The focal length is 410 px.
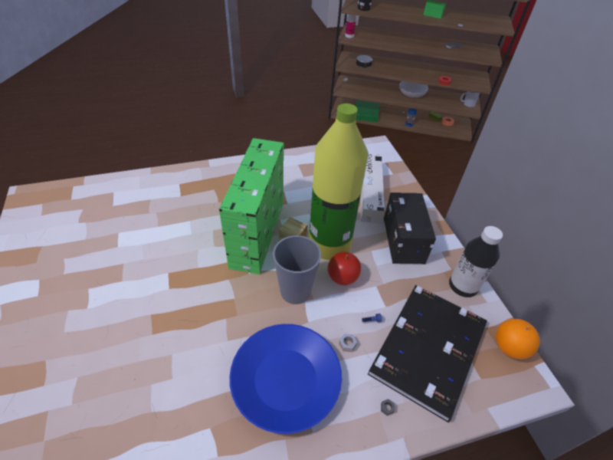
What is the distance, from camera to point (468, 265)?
0.715 meters

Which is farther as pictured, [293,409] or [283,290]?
[283,290]

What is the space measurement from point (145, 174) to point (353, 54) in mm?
1722

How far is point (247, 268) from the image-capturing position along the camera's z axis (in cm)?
77.6

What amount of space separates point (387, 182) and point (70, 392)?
0.752 m

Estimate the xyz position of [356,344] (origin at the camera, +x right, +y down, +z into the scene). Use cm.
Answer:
(8.5, 19.4, 69.3)

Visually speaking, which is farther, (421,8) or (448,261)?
(421,8)

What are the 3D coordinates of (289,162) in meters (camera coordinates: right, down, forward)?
(-0.043, -0.167, 1.018)

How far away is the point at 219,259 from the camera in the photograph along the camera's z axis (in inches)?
31.64

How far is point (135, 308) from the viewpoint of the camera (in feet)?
2.368

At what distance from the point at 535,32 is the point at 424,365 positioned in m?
0.841

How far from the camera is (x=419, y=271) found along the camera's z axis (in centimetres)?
80.6

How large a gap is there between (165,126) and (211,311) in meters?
1.815

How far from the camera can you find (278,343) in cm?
67.9

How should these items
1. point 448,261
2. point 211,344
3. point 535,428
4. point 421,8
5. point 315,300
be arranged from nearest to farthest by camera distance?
1. point 211,344
2. point 315,300
3. point 448,261
4. point 535,428
5. point 421,8

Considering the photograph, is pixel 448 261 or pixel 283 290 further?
pixel 448 261

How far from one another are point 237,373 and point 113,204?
1.628 feet

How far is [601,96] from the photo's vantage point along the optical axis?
849mm

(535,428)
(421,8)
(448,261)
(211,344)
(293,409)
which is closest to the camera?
(293,409)

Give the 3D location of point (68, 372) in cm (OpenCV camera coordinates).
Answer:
(-37.3, 22.3, 64.1)

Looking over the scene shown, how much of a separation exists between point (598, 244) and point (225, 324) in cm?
83.2

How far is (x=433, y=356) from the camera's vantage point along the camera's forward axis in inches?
26.38

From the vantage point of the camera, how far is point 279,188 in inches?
32.87
